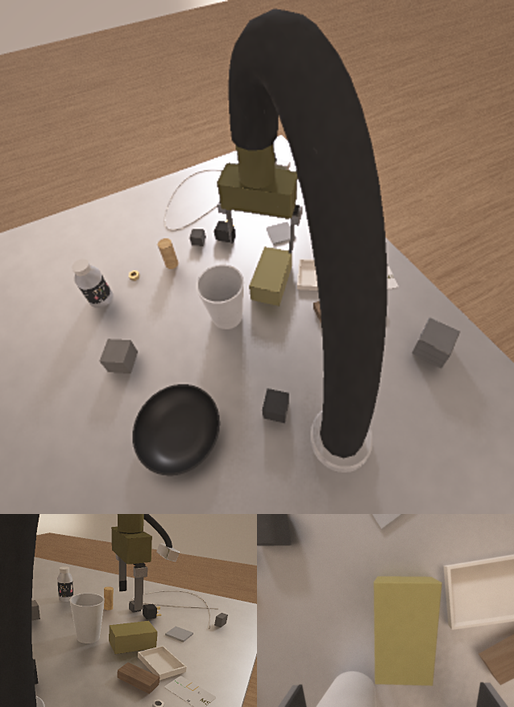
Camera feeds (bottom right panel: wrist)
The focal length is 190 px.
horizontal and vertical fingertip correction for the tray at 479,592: right: 10 centimetres; up: 4 centimetres
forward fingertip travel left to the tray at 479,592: 11 centimetres
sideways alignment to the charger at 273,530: left: 10 centimetres
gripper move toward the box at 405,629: right: 1 centimetre; up: 1 centimetre; forward: 7 centimetres
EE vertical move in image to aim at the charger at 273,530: up
